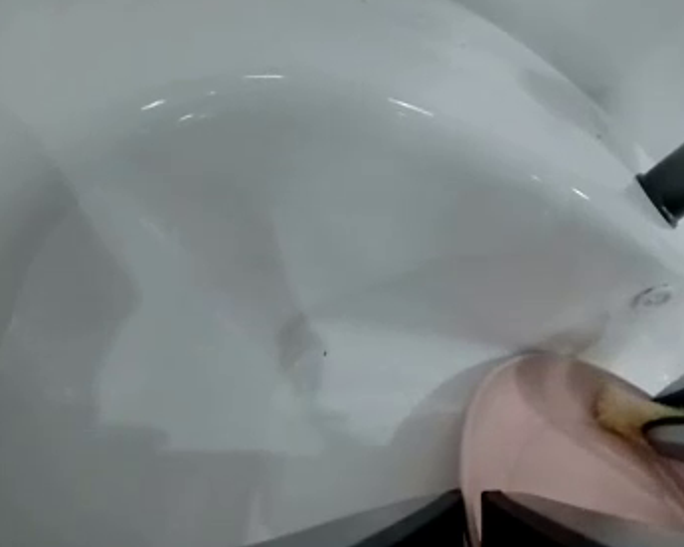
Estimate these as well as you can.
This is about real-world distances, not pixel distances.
(1) Any idea how far pixel (213, 355) is from pixel (392, 154)?
Solution: That's roughly 101 mm.
(2) Which one is more distant from the lens: pixel (623, 116) or pixel (227, 341)?
Solution: I'd go with pixel (623, 116).
(3) Can you see whether pixel (392, 154) or pixel (311, 412) is farther from the camera?
Solution: Pixel (311, 412), by depth.
(4) Give me the direct distance from pixel (661, 315) to pixel (623, 116).
Solution: Roughly 159 mm in a straight line.
(5) What's the camera depth reading for pixel (213, 355)?
Solution: Pixel (213, 355) sits about 125 mm away.
(6) I need the actual distance from pixel (450, 80) to pixel (311, 412), not the on-screen one.
Solution: They're about 148 mm apart.
(7) Estimate depth: pixel (661, 315).
Solution: About 134 mm.
(8) Pixel (450, 80) — depth?
Solution: About 106 mm from the camera.
